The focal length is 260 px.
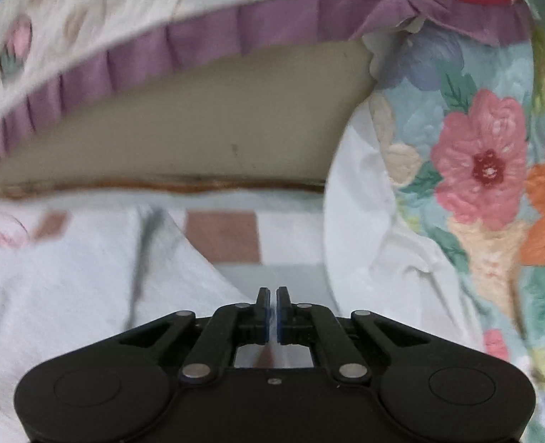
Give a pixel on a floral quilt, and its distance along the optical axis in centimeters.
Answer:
[483,172], 21.1 centimeters

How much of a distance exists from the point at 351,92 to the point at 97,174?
28.4cm

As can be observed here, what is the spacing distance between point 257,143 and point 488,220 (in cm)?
27.1

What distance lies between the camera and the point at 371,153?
0.22 m

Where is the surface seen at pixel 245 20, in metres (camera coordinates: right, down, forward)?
(-0.019, -0.143, 0.150)

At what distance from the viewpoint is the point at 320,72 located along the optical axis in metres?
0.20

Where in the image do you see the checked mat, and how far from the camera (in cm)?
(222,237), 22.3 cm

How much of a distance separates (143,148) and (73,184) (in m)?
0.11

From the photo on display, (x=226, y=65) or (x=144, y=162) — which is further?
(x=144, y=162)

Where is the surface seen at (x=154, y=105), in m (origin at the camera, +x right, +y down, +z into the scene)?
(-0.108, -0.108, 0.211)

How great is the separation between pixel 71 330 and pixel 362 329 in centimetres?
17.5

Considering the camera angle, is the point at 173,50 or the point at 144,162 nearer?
the point at 173,50

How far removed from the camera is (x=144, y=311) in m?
0.15

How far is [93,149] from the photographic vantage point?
9.17 inches

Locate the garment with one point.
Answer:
(80, 272)

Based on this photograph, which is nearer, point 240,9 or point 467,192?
point 240,9

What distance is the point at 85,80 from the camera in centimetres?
16.7

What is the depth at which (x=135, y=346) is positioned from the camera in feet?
0.20

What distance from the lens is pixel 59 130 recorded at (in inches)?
8.17

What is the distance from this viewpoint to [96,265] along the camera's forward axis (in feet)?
0.54
